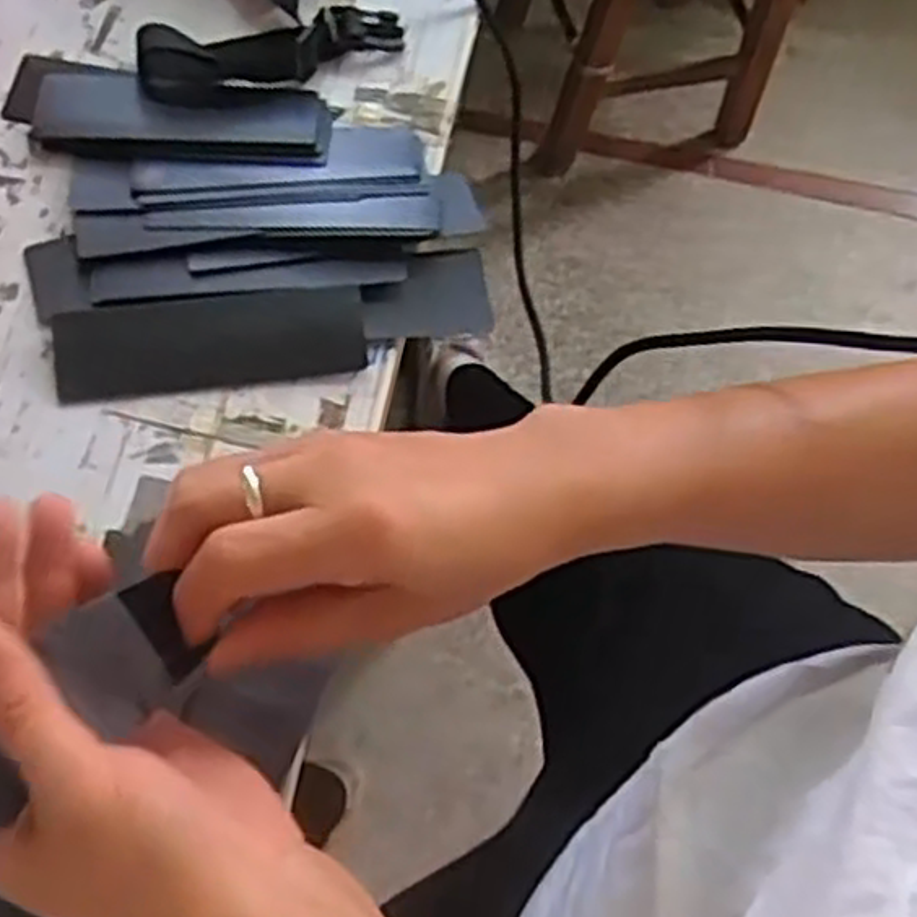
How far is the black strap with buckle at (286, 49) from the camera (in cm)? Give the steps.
Edge pixels: (136, 69), (403, 42)
Physical size: about 14.6 cm
Apparent size = sqrt((403 - 136)^2 + (69 - 42)^2) = 268 px
Focal length: about 1110 px
Distance from the camera = focal length * physical size / apparent size = 1110 * 14.6 / 268 = 60.5 cm
